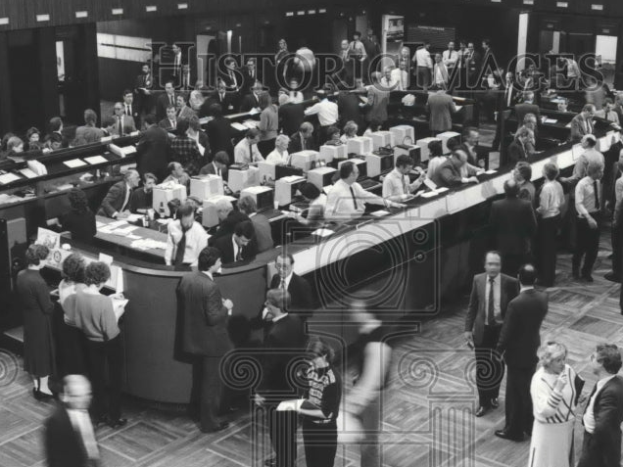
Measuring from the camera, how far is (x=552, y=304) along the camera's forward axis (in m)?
10.5

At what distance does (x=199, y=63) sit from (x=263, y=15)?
1945 mm

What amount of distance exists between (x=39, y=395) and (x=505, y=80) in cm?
1400

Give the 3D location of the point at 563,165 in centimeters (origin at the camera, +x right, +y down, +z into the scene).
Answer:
(304, -81, 1199)

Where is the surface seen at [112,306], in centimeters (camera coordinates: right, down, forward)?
(-148, 54, 757)

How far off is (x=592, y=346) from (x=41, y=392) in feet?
16.3

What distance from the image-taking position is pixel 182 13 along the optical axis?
18487mm

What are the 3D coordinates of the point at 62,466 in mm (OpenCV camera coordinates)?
(-1374, 1288, 5653)

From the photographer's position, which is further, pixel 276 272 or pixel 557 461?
pixel 276 272

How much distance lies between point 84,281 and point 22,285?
0.74 metres

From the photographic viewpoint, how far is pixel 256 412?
26.6 feet

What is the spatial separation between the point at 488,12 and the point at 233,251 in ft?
48.6

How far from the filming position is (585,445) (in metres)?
6.00

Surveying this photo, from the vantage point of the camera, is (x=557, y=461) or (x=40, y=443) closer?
(x=557, y=461)

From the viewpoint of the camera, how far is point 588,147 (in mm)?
11085

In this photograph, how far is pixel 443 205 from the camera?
9.96 meters

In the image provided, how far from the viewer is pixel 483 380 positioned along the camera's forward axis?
8.11m

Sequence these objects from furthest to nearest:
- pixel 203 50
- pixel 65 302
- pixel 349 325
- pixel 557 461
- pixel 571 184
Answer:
pixel 203 50, pixel 571 184, pixel 349 325, pixel 65 302, pixel 557 461

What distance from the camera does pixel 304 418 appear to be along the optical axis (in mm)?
6269

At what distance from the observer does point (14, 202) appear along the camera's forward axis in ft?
33.6

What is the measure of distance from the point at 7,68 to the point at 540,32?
1066cm

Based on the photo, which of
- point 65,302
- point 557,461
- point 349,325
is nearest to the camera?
point 557,461

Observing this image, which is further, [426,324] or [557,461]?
[426,324]
